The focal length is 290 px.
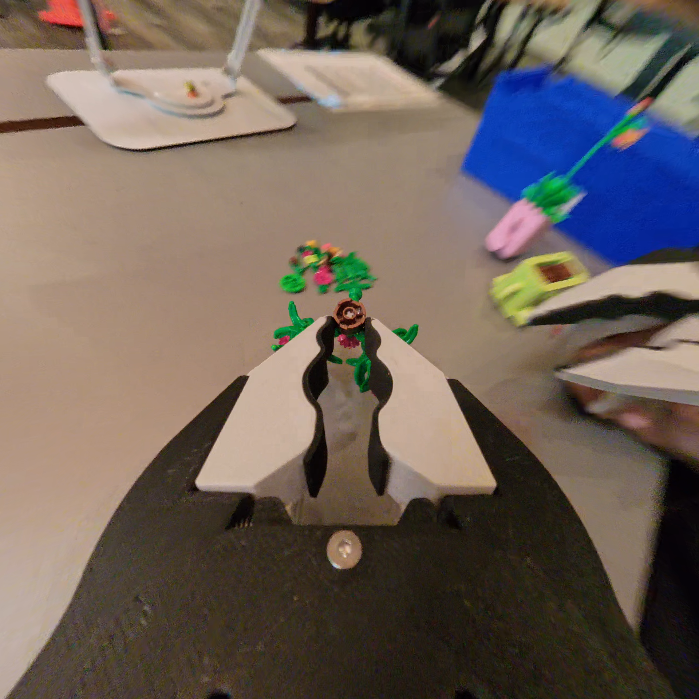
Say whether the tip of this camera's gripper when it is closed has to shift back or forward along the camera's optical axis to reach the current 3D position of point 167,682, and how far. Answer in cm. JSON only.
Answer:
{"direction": "back", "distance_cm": 11.5}

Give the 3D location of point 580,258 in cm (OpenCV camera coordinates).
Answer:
(29.6, -11.6, 37.5)

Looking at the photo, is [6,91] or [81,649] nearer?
[81,649]

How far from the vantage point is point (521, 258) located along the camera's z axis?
1.124 feet

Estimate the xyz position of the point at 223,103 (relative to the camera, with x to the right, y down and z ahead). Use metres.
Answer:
(-0.159, -0.310, 0.370)

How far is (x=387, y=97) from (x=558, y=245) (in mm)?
400

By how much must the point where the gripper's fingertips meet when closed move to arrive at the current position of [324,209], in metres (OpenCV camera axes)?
(-0.026, -0.133, 0.155)

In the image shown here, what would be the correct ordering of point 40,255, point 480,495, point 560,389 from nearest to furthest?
point 480,495
point 40,255
point 560,389

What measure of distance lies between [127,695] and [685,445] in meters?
0.271

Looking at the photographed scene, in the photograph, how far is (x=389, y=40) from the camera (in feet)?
5.661

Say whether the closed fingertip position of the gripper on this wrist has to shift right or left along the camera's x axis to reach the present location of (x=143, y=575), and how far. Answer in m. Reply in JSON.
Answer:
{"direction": "left", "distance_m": 0.035}

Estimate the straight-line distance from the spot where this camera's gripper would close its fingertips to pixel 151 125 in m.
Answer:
0.343

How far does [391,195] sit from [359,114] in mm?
211

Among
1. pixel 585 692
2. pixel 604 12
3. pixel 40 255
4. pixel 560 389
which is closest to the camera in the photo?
pixel 585 692

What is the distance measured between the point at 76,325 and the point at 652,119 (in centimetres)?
71.0

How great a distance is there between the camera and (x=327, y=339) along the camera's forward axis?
0.125 meters

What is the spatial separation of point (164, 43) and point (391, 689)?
321.7 centimetres

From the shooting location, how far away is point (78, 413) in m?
0.157

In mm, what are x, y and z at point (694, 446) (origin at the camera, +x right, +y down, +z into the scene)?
(203, 57, 173)

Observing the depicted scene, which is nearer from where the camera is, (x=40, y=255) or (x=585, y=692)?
(x=585, y=692)

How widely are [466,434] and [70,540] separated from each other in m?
0.175

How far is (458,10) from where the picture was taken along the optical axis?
1624mm

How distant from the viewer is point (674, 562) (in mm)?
191

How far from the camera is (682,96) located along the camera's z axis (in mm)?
4085

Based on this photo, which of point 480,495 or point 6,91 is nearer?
point 480,495

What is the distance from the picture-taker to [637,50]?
3.956m

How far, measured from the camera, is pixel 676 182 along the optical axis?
29.9 cm
